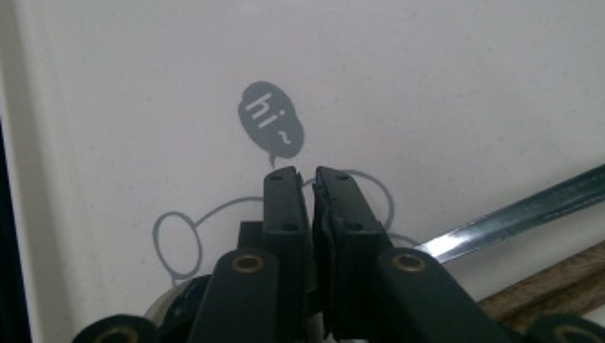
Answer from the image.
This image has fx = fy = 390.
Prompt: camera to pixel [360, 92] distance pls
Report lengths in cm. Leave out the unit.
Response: 13.6

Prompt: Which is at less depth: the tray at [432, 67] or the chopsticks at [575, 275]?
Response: chopsticks

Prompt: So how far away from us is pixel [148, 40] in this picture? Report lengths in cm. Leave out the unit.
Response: 15.2

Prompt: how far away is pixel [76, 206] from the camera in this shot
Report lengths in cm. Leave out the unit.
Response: 12.6

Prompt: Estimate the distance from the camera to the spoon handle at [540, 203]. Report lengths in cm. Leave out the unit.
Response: 11.4

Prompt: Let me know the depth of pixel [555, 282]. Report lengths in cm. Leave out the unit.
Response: 10.0

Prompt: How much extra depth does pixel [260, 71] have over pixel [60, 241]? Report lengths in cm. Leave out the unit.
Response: 2.2

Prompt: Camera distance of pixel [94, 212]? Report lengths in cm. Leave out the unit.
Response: 12.5

